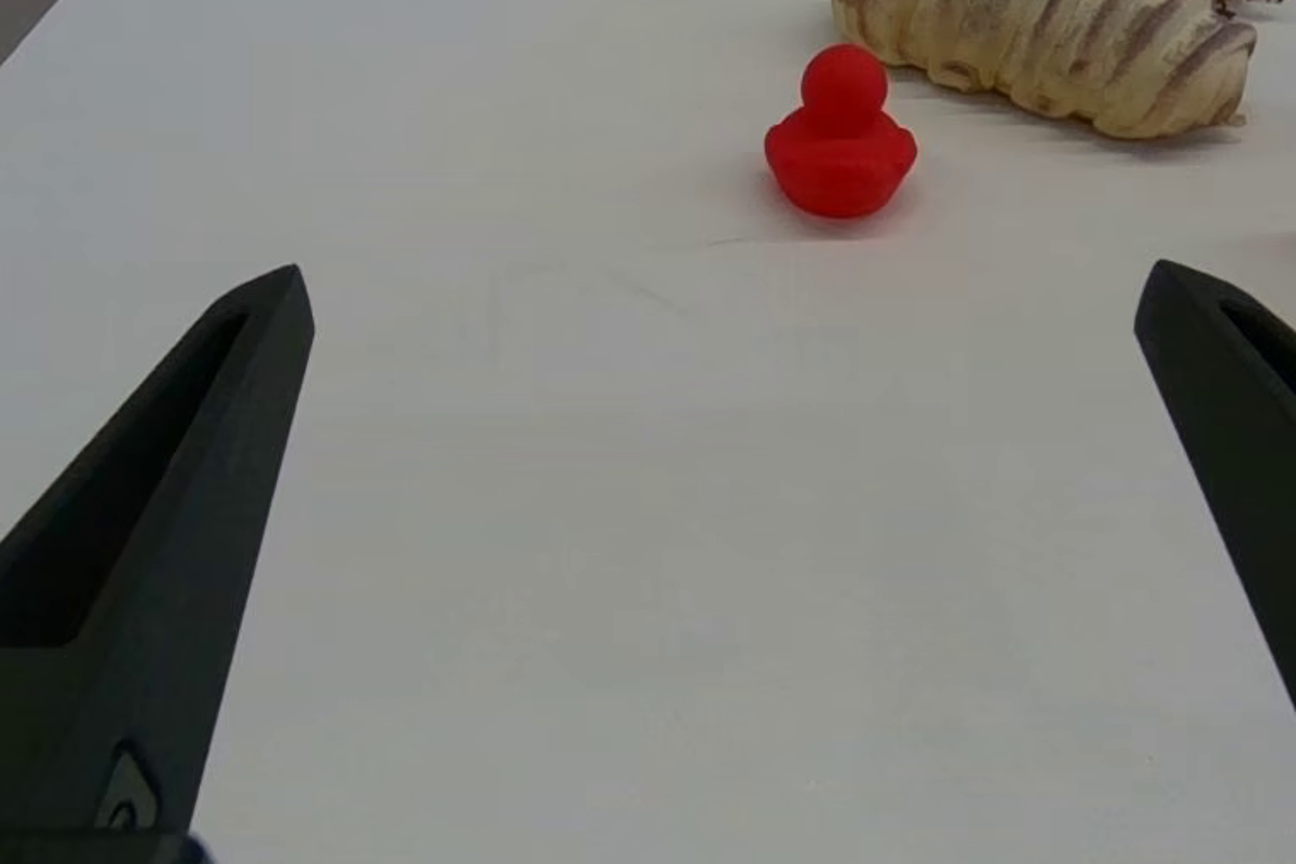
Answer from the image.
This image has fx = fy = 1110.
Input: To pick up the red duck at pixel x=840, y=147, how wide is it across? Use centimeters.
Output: about 3.8 centimetres
